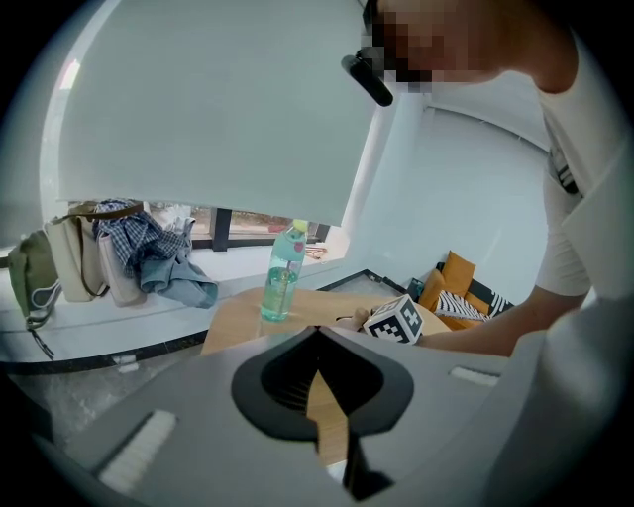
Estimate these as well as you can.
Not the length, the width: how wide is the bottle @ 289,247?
69 millimetres

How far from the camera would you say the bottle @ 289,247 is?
314 millimetres

